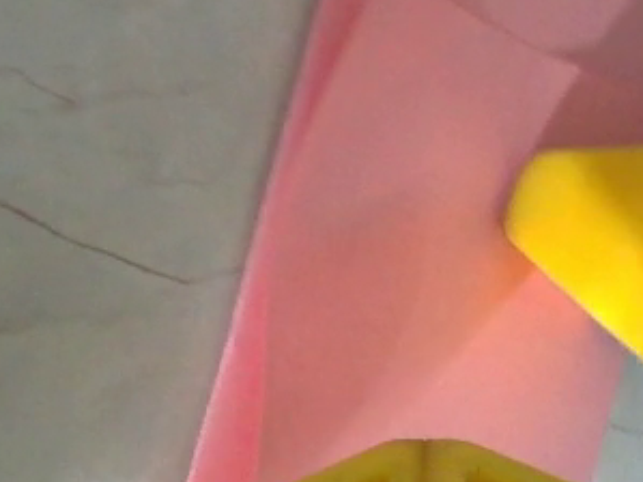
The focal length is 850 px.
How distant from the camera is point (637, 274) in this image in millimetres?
115

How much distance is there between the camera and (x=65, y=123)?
92mm

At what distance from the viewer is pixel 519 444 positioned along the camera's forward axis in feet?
0.506

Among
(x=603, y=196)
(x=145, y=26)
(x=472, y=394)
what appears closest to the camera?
(x=145, y=26)

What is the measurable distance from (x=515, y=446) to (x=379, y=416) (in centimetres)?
3.7

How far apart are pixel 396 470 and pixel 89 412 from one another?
0.038 meters

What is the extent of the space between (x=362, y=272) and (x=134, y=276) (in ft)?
0.113

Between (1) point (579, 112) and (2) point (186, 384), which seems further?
(1) point (579, 112)

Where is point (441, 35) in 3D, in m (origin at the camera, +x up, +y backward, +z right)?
(0.030, -0.122, 0.018)

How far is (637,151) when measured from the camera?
11.8 cm

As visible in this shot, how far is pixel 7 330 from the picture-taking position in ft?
0.305

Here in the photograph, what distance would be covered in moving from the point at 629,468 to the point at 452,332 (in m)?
0.072

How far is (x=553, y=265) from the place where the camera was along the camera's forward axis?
0.127 metres

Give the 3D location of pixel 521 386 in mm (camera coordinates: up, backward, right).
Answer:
(-26, -151, 36)

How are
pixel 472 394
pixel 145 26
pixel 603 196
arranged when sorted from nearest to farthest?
pixel 145 26
pixel 603 196
pixel 472 394

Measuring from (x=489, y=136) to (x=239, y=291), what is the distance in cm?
4.9

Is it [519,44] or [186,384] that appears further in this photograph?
[519,44]

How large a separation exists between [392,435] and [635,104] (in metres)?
0.078

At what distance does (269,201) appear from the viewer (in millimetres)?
110

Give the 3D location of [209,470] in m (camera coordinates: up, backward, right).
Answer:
(-0.029, -0.113, -0.014)

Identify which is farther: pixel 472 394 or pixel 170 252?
pixel 472 394

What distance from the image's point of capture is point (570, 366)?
6.28 inches

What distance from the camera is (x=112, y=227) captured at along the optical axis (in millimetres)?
97
